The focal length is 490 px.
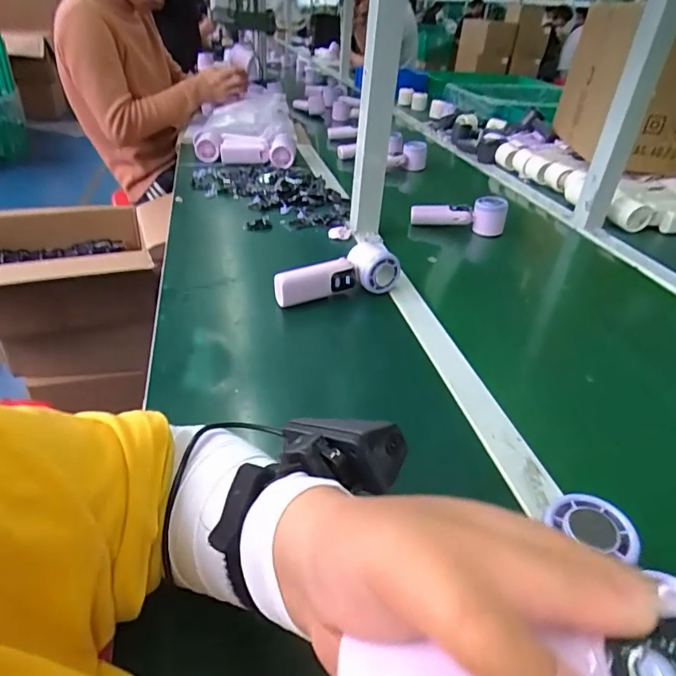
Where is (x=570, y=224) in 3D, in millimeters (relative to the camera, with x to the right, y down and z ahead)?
(448, -219, 946)

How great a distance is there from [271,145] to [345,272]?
2.142 feet

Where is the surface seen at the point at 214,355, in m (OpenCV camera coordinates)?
(-0.135, 0.020, 0.535)

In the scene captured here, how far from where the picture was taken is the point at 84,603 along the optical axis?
0.22 meters

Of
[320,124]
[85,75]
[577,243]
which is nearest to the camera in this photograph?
[577,243]

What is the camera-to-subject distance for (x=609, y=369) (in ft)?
3.60

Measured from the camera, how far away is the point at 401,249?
92.4cm

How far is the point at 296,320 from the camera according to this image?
62.8cm

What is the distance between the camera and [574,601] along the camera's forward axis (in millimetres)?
113

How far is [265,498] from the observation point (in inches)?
8.52

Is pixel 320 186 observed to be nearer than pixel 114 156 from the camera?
Yes

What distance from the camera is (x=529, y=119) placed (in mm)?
1383

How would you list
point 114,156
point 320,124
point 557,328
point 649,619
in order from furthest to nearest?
point 320,124
point 114,156
point 557,328
point 649,619

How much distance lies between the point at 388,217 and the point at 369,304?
63.9 centimetres

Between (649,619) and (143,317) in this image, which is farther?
(143,317)

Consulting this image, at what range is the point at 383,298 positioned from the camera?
65.6 centimetres

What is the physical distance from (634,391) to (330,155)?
1105 mm

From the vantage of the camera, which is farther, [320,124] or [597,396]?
[320,124]

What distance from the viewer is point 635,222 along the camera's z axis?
2.991ft

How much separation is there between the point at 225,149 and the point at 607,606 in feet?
3.86

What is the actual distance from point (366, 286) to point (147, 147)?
119.4cm

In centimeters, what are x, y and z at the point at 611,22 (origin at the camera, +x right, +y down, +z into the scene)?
(57.2, -66.0, 102.7)

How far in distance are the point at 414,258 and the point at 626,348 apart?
525 millimetres
